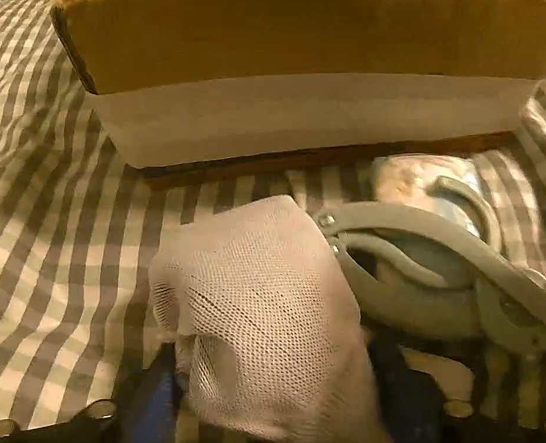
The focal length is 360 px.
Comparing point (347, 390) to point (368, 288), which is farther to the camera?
point (368, 288)

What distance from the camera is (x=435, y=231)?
126 millimetres

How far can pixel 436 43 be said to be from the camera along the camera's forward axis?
0.115 metres

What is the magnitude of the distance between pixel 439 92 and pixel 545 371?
0.419 ft

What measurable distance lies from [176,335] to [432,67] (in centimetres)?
13.6

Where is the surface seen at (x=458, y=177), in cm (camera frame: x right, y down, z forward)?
(8.6, -2.2, 15.1)

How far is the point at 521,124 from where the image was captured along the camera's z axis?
0.176 metres

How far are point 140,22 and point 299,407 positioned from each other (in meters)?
0.123

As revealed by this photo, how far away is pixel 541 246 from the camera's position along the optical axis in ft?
0.463

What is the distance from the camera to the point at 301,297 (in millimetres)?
93

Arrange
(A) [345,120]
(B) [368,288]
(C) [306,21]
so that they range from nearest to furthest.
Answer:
(C) [306,21], (B) [368,288], (A) [345,120]

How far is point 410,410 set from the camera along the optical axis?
7.4 cm

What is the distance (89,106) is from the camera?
216 millimetres

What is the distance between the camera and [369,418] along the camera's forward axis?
3.56 inches

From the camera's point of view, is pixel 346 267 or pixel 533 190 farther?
pixel 533 190

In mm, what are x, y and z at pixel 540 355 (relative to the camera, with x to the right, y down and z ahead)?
(113, 54, 112)

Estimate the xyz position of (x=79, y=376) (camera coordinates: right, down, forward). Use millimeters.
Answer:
(-80, 62, 123)

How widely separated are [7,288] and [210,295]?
0.392ft

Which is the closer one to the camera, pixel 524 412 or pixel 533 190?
pixel 524 412

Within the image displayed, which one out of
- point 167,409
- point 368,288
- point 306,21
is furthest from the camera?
point 368,288

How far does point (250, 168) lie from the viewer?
17.5cm

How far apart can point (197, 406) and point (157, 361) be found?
0.059 ft

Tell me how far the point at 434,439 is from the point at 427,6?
130mm
